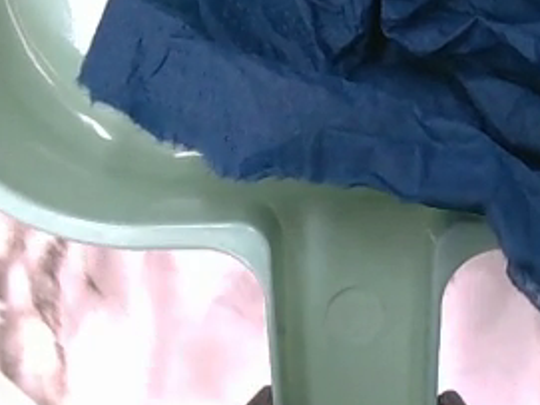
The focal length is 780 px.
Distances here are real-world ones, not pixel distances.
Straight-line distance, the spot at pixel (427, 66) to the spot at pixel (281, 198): 29 mm.
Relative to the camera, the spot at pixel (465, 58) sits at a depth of 114 mm.
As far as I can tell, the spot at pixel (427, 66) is 116 mm from the camera.
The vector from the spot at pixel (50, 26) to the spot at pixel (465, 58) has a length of 68 mm.
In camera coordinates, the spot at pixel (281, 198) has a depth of 118 mm.
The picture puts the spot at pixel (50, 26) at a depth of 138 mm.
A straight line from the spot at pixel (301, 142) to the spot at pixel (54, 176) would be 43 mm long.
